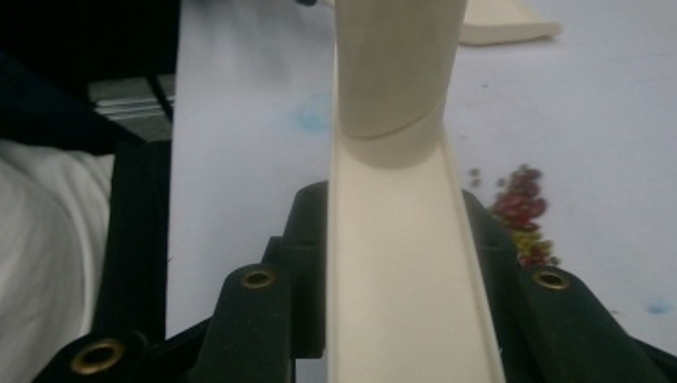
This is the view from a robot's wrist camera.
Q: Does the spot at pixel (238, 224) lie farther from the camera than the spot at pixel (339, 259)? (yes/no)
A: yes
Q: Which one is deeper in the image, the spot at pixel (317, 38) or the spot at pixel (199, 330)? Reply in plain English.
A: The spot at pixel (317, 38), it's more distant.
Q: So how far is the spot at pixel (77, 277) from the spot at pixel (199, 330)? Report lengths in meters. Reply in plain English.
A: They're about 0.200 m apart.
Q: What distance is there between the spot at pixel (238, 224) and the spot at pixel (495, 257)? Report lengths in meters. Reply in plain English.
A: About 0.160 m, straight-line.
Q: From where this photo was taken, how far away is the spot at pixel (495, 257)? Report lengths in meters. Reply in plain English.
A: The spot at pixel (495, 257) sits about 0.080 m away.
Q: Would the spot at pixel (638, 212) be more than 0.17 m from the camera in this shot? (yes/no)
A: yes
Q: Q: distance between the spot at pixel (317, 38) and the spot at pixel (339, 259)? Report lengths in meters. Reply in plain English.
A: I'd say 0.293 m.
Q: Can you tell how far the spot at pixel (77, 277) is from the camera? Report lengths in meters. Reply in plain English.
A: It's roughly 0.229 m from the lens.
